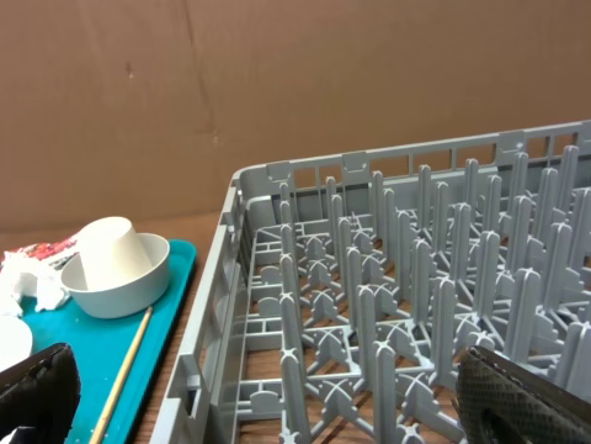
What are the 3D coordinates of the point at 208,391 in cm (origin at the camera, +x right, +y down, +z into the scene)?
(-4.8, 9.4, 21.9)

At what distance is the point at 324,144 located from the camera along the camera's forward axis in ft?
1.951

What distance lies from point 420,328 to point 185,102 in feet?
1.428

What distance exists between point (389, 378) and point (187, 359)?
0.111 metres

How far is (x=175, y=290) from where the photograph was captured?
17.68 inches

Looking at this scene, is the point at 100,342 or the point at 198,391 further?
the point at 100,342

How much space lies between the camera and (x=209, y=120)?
1.902ft

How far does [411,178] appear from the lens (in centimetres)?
49.7

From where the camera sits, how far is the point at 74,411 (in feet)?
0.299

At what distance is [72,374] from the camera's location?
0.090m

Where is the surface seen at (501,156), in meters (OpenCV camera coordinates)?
(0.243, -0.078, 0.489)

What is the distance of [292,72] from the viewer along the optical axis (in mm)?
548

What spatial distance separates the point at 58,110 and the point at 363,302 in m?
0.556

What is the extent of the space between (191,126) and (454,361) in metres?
0.462

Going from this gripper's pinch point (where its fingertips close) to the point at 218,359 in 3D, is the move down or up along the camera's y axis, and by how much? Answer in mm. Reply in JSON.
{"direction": "down", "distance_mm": 53}

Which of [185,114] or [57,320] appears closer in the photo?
[57,320]

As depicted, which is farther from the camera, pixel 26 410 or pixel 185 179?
pixel 185 179

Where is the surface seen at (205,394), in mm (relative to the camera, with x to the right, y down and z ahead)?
(-49, 92, 211)

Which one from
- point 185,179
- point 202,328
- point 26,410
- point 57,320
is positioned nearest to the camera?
point 26,410

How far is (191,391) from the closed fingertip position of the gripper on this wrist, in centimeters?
12.7

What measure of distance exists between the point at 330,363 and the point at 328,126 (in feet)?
1.184

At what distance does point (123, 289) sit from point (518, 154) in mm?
449

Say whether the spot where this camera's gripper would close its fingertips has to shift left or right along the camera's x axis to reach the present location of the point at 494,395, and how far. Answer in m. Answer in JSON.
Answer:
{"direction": "right", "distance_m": 0.047}

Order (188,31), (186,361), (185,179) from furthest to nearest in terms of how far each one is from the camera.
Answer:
1. (185,179)
2. (188,31)
3. (186,361)

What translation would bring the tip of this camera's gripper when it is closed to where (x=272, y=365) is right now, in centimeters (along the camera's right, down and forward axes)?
(-1.2, 8.3, 23.3)

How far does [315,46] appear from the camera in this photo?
20.97 inches

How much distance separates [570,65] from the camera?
0.540 meters
